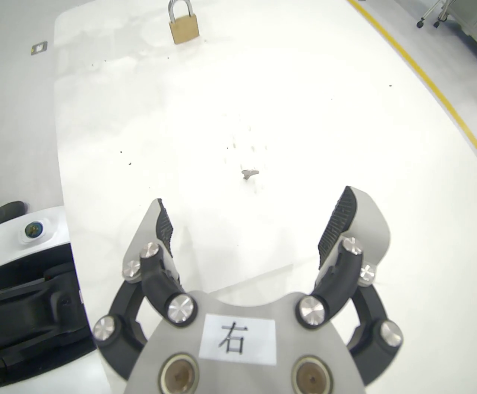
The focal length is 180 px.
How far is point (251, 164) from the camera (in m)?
0.232
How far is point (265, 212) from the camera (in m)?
0.214
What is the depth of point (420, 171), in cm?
23.9
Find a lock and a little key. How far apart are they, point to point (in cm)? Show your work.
Lock: pixel (182, 28), depth ≈ 28.4 cm
Little key: pixel (249, 173), depth ≈ 22.6 cm
Offset in the image plane ≈ 26.2 cm
Depth offset = 28.4 - 22.6 = 5.8 cm
Straight-line distance = sqrt(offset in the image plane^2 + depth offset^2) = sqrt(26.2^2 + 5.8^2) = 26.8 cm
